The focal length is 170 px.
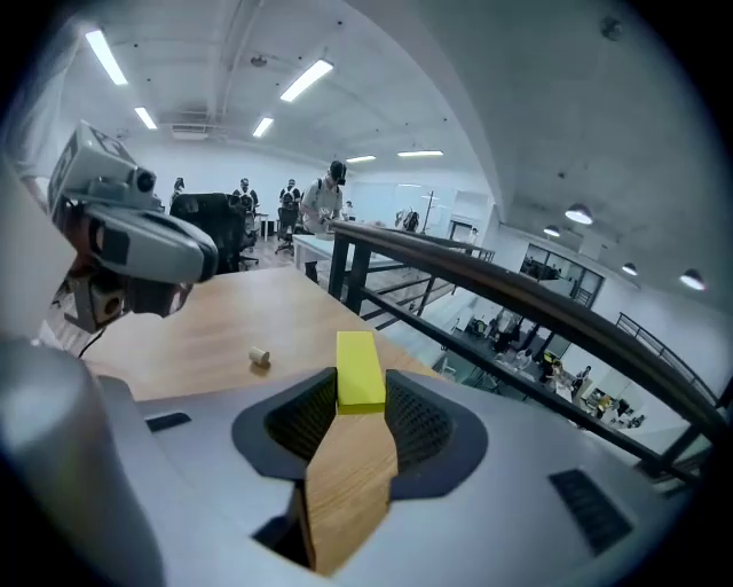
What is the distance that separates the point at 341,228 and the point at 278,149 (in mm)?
5965

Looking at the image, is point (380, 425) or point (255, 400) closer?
point (255, 400)

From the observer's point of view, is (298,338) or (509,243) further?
(509,243)

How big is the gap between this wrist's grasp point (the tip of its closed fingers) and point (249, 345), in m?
0.36

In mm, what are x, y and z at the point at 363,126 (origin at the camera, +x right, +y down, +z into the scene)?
(45, -4460, 3771)

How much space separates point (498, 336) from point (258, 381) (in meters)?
7.84

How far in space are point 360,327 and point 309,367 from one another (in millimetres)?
201

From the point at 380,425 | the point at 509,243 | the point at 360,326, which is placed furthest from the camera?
the point at 509,243

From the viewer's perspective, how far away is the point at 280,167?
14.984ft

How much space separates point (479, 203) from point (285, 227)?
5008 mm

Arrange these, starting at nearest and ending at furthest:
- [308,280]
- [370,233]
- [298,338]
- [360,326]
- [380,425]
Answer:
[380,425]
[298,338]
[360,326]
[370,233]
[308,280]

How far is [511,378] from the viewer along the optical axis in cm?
34.0

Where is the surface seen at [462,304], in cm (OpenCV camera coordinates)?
(162.9, 26.7, 259.0)

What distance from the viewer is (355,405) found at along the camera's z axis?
0.303 ft

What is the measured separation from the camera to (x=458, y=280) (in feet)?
1.35

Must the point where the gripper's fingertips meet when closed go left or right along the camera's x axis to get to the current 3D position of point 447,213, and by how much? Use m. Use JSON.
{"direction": "right", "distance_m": 2.385}

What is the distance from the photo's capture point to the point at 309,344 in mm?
401

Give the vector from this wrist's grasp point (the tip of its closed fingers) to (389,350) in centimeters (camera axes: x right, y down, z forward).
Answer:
(8.0, 10.9, 32.8)

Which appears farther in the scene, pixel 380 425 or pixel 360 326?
pixel 360 326

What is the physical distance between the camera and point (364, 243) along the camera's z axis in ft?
2.06

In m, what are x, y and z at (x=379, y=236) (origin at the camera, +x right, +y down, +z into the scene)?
(0.059, -0.171, 0.564)

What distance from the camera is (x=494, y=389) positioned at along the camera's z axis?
365.8 centimetres

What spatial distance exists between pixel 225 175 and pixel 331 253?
526.5 cm

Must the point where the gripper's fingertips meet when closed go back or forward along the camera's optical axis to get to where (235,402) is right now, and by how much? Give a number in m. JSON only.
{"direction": "back", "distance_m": 0.057}

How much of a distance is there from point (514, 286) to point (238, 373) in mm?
606

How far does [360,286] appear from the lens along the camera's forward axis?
70.6cm

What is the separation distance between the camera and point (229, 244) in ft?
3.08
